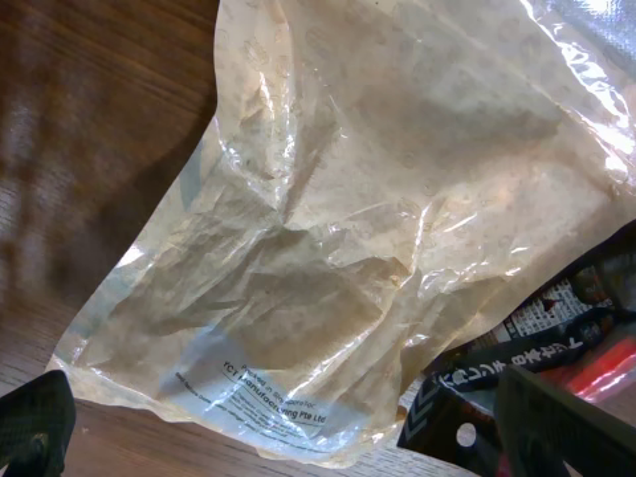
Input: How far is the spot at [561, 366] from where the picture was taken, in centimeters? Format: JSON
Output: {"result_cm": 16.5}
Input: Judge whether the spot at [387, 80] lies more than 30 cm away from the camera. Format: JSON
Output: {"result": false}
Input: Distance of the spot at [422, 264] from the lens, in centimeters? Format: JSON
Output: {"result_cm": 16.0}
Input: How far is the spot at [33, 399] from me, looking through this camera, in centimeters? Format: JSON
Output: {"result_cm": 7.7}
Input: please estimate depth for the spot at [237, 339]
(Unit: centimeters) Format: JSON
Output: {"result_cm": 15.4}
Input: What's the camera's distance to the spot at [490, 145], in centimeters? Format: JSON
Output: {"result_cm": 15.5}
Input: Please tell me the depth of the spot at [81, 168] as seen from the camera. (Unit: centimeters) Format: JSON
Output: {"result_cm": 15.9}
